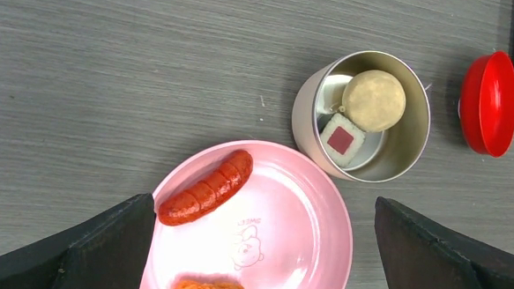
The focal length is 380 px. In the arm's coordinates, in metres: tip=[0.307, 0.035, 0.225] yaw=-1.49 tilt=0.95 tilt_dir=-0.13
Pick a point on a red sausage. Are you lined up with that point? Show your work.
Red sausage: pixel (200, 198)
Going straight down, the gripper lands at: (204, 188)
Gap right in the picture: about -0.004 m
Gap up in the picture: about -0.009 m
Picture right, in the arm's axes = (cos(yaw), sin(yaw)) = (cos(-1.49), sin(-1.49)) = (0.081, -0.997)
Picture up, in the arm's axes = (-sin(yaw), cos(yaw)) = (0.997, 0.081)
Move = gap right * picture right + gap up * picture up = -0.004 * (0.081, -0.997) + (-0.009) * (0.997, 0.081) = (-0.009, 0.003) m
New position = tip + move = (0.307, 0.035) + (-0.009, 0.003) = (0.298, 0.038) m
Distance to move = sqrt((-0.009)^2 + 0.003^2) = 0.009 m
Lined up (within 0.02 m)? 0.009 < 0.02, so yes
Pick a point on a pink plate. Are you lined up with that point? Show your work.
Pink plate: pixel (271, 242)
Going straight down, the gripper lands at: (204, 188)
Gap right in the picture: about 0.067 m
Gap up in the picture: about -0.053 m
Picture right, in the arm's axes = (cos(yaw), sin(yaw)) = (cos(-1.49), sin(-1.49)) = (0.081, -0.997)
Picture up, in the arm's axes = (-sin(yaw), cos(yaw)) = (0.997, 0.081)
Move = gap right * picture right + gap up * picture up = 0.067 * (0.081, -0.997) + (-0.053) * (0.997, 0.081) = (-0.047, -0.071) m
New position = tip + move = (0.307, 0.035) + (-0.047, -0.071) = (0.260, -0.036) m
Distance to move = sqrt((-0.047)^2 + (-0.071)^2) = 0.085 m
Lined up (within 0.02 m)? 0.085 >= 0.02, so no
